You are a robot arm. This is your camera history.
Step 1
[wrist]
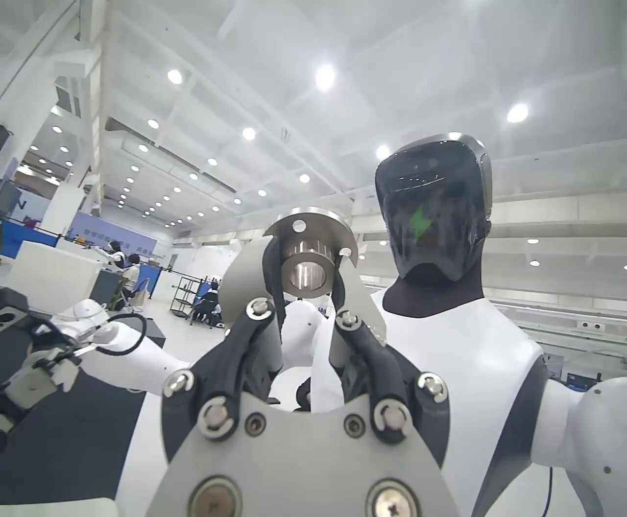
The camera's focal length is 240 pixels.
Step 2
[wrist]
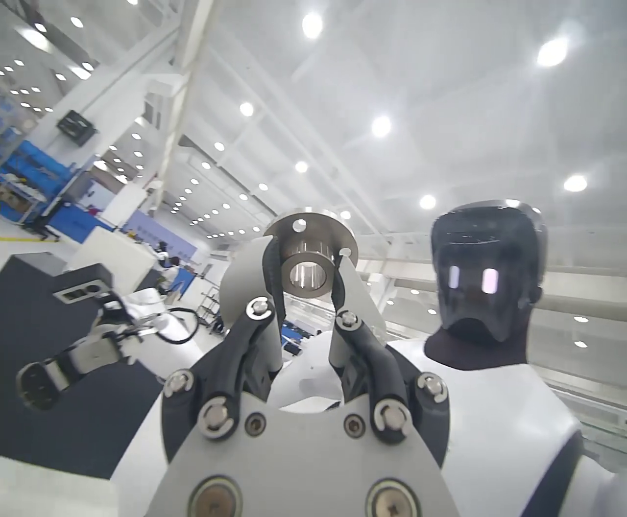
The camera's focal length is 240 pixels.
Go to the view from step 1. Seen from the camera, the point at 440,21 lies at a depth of 3.0 m.
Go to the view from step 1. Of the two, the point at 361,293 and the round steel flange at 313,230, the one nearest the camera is the point at 361,293.
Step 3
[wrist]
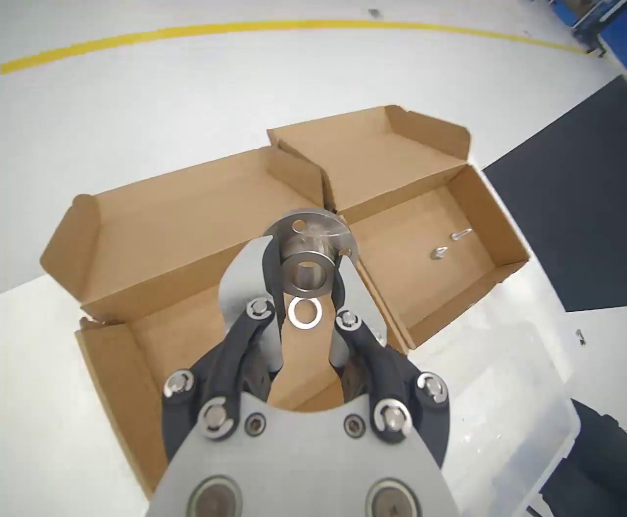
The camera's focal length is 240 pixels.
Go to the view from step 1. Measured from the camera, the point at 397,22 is 3.1 m away.
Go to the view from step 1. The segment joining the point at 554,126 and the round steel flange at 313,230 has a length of 6.1 m.
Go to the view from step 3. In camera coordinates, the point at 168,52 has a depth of 1.2 m.
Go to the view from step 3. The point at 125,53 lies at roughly 1.2 m from the camera.
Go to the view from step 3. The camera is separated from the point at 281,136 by 0.5 m.
